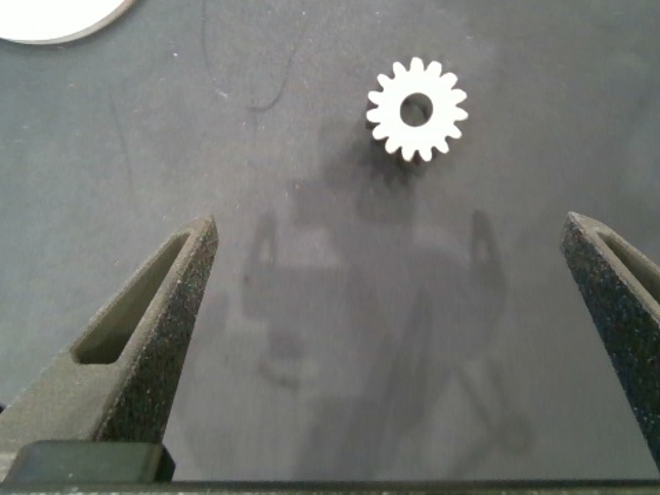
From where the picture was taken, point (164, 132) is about 8.8 in away.
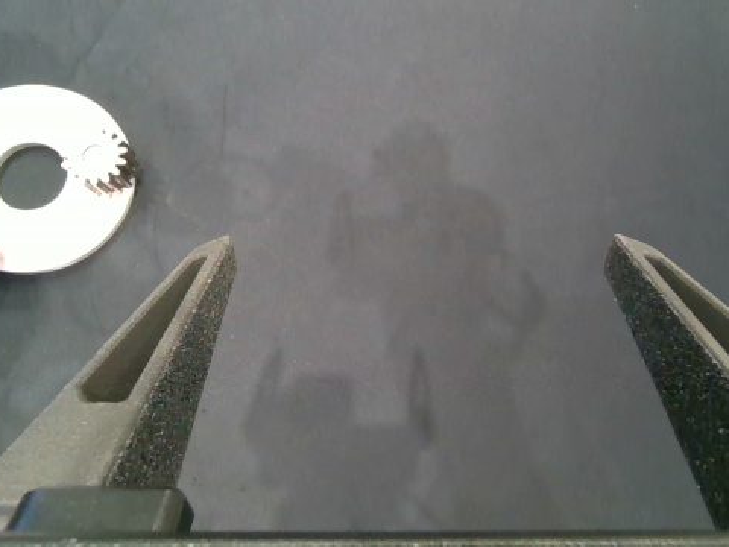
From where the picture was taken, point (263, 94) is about 15.2 in away.
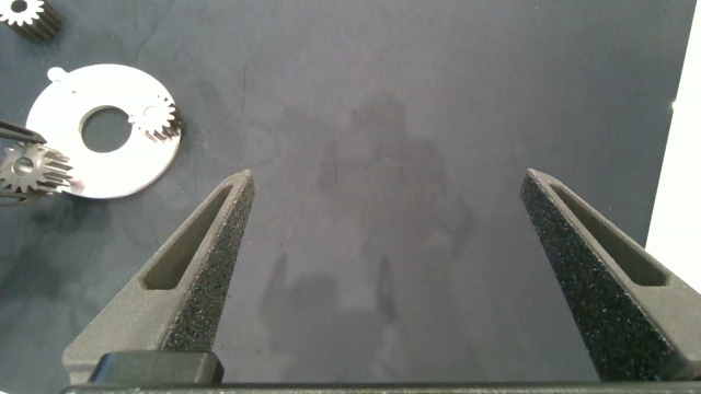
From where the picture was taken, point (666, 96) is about 17.5 in away.
